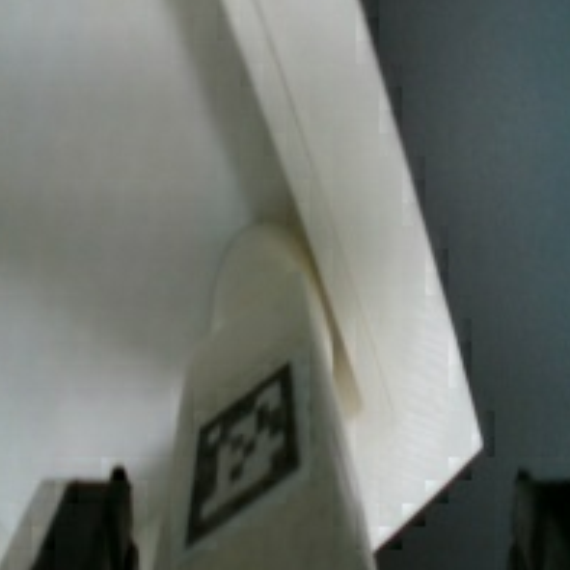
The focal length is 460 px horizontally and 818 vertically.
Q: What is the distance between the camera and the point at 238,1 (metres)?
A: Around 0.100 metres.
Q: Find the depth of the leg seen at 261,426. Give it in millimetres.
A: Close to 80 millimetres.
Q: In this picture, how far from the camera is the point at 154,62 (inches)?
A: Around 4.9 inches.
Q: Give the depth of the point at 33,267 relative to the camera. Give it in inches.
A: 5.3 inches or so.
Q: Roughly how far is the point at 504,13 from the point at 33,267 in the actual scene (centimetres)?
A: About 14.4 centimetres apart.
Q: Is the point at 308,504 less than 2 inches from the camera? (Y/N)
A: N.
